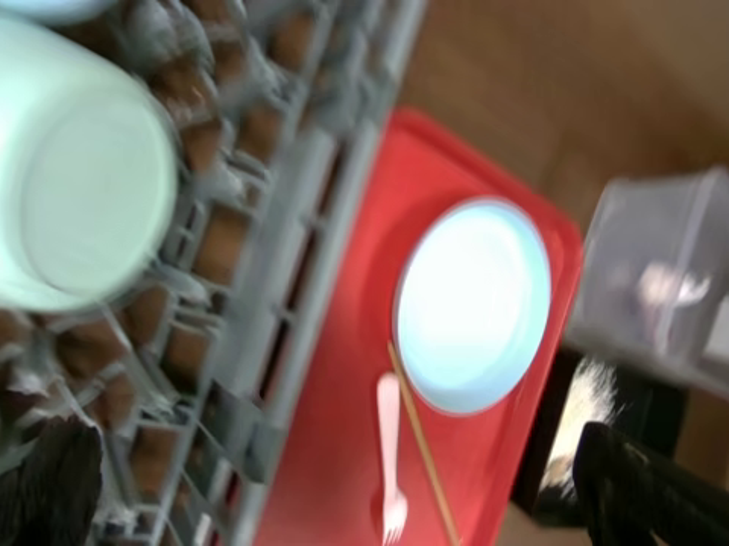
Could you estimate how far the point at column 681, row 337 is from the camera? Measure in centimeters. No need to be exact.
67 cm
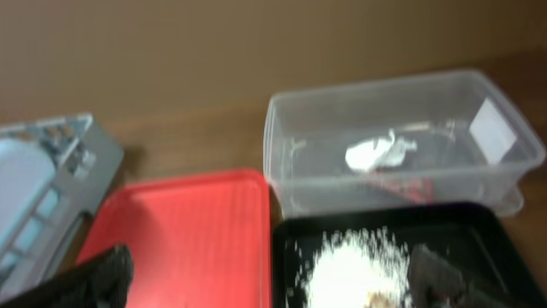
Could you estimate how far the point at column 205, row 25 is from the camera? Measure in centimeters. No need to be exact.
54 cm
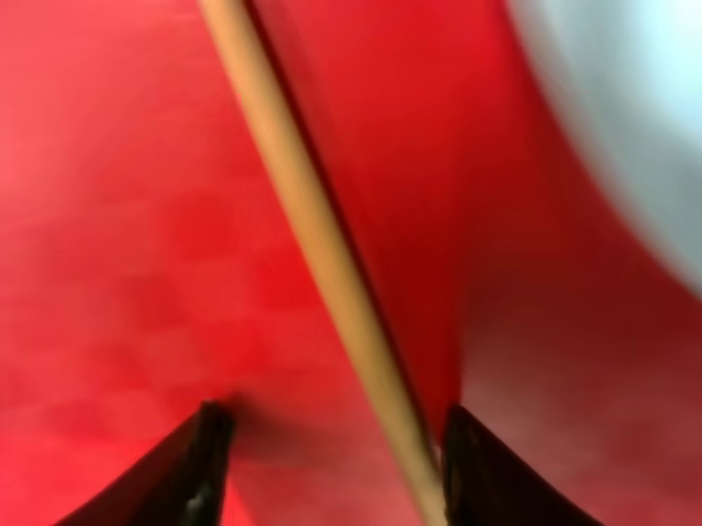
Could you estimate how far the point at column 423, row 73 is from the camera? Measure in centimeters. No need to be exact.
7 cm
